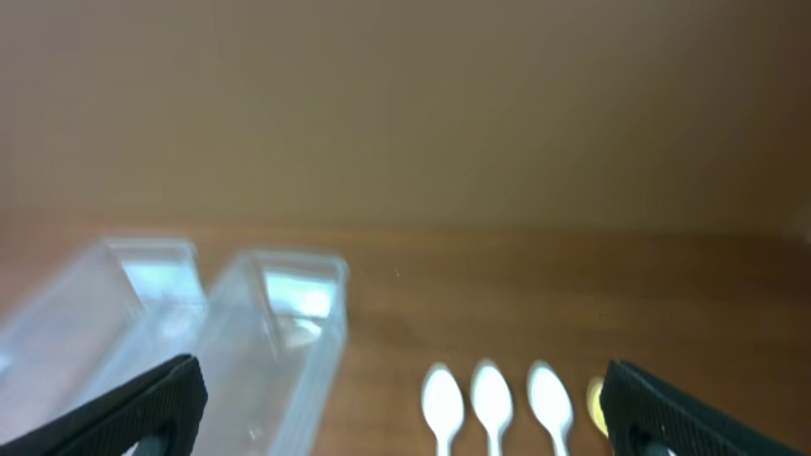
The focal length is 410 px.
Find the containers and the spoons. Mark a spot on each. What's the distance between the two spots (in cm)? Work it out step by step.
Containers: at (273, 331), depth ~ 49.3 cm
Spoons: at (494, 399), depth ~ 40.8 cm
Gap across the image ~ 25.2 cm
Depth gap = 49.3 - 40.8 = 8.5 cm
Straight-line distance = sqrt(gap across the image**2 + depth gap**2) = sqrt(25.2**2 + 8.5**2) = 26.6 cm
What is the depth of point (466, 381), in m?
0.435
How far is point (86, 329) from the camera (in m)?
0.470
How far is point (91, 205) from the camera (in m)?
0.701
